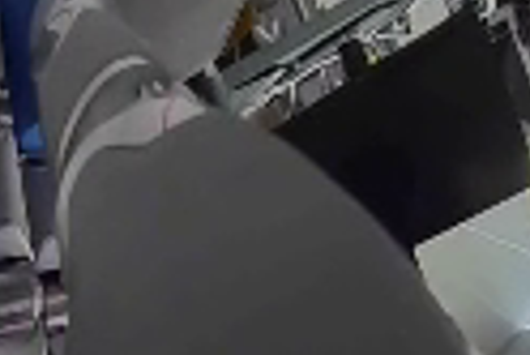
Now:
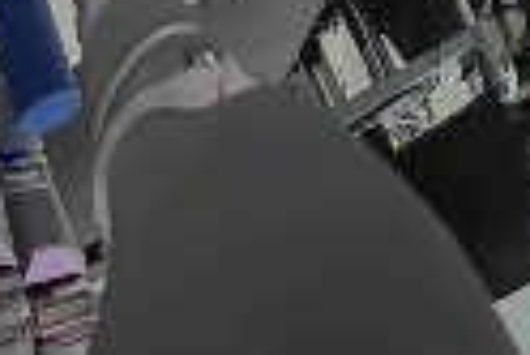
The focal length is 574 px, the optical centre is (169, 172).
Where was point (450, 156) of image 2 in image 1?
[426, 71]
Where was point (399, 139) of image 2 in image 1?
[376, 53]
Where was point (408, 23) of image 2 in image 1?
out of view
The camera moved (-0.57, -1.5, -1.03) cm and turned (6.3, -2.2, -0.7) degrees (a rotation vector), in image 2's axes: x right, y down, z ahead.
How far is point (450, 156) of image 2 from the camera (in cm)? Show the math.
Same point in image 1: (426, 71)
Lens distortion: too large to triangulate
Depth: about 127.6 cm
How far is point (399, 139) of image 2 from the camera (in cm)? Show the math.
Same point in image 1: (376, 53)
Lens distortion: too large to triangulate
Depth: about 134.7 cm
